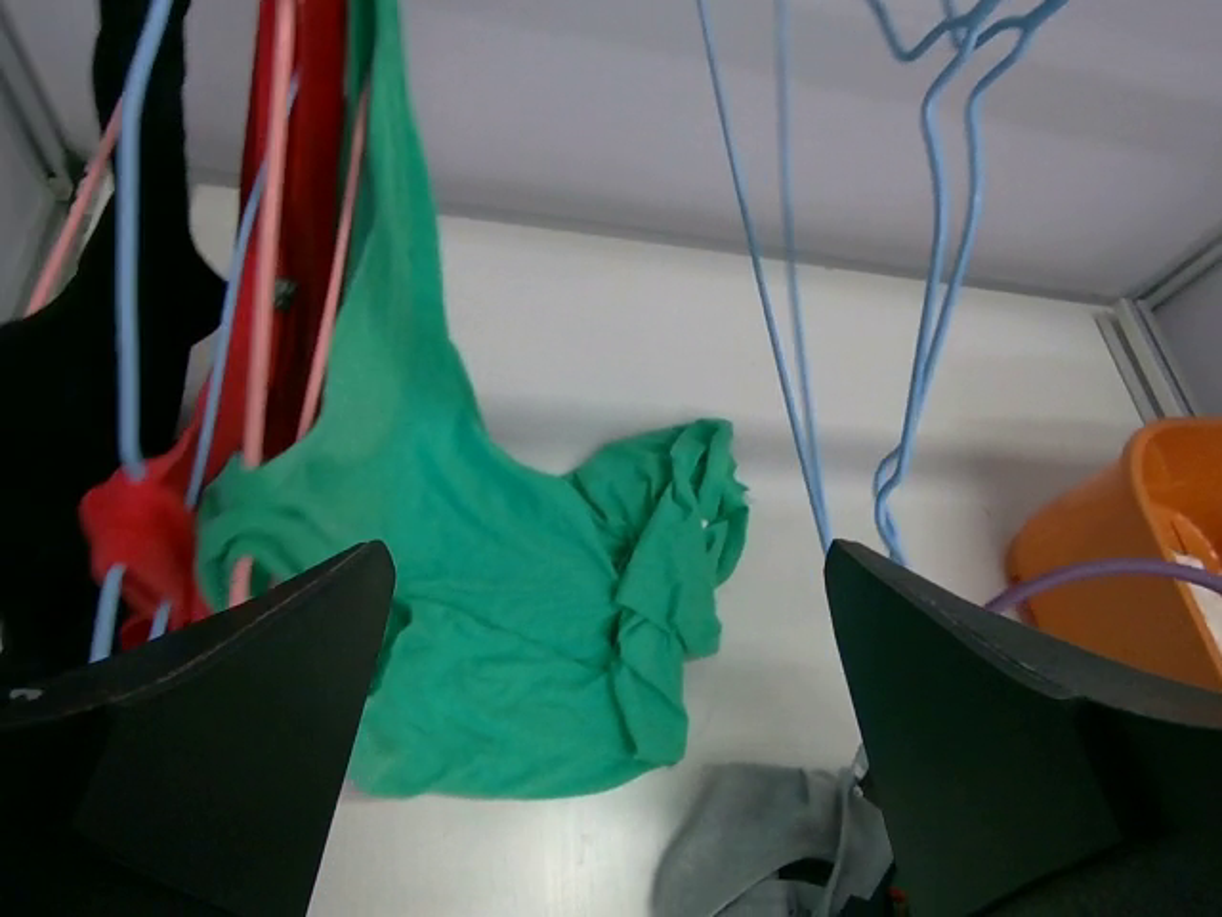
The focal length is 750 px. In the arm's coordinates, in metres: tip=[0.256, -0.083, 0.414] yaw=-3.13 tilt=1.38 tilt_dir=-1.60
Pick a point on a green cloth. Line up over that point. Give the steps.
Green cloth: pixel (554, 593)
Where the gripper would land: (486, 768)
Error right in the image ≈ 0.037 m
Error up in the image ≈ 0.115 m
Image right, in the arm's axes = (cos(yaw), sin(yaw)) = (cos(-3.13), sin(-3.13)) = (-1.000, -0.012)
Image up, in the arm's axes = (-sin(yaw), cos(yaw)) = (0.012, -1.000)
Move = error right × image right + error up × image up = 0.037 × (-1.000, -0.012) + 0.115 × (0.012, -1.000) = (-0.036, -0.115) m
Target = tip + move = (0.256, -0.083) + (-0.036, -0.115) = (0.220, -0.198) m
Distance to move = √((-0.036)² + (-0.115)²) = 0.121 m
Lined up already (within 0.02 m)? 0.121 ≥ 0.02, so no
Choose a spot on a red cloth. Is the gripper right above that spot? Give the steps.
Red cloth: pixel (138, 526)
Where the gripper would land: (486, 768)
Error right in the image ≈ -0.116 m
Error up in the image ≈ 0.024 m
Image right, in the arm's axes = (cos(yaw), sin(yaw)) = (cos(-3.13), sin(-3.13)) = (-1.000, -0.012)
Image up, in the arm's axes = (-sin(yaw), cos(yaw)) = (0.012, -1.000)
Move = error right × image right + error up × image up = -0.116 × (-1.000, -0.012) + 0.024 × (0.012, -1.000) = (0.116, -0.023) m
Target = tip + move = (0.256, -0.083) + (0.116, -0.023) = (0.372, -0.106) m
Distance to move = √(0.116² + (-0.023)²) = 0.118 m
Lined up (within 0.02 m)? 0.118 ≥ 0.02, so no
